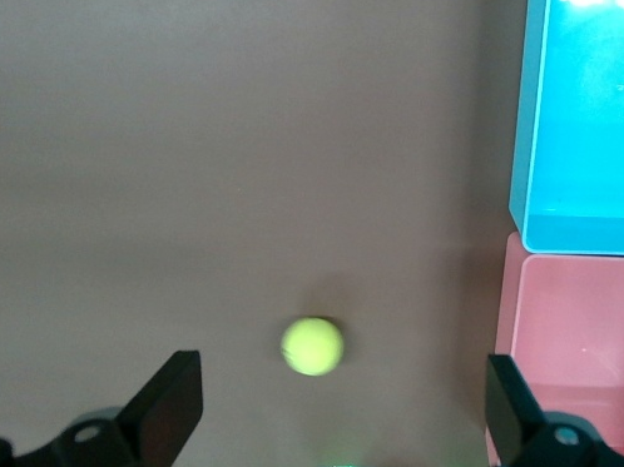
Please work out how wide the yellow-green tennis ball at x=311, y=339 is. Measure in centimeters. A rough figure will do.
7 cm
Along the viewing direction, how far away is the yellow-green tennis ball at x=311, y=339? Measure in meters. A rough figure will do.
0.59 m
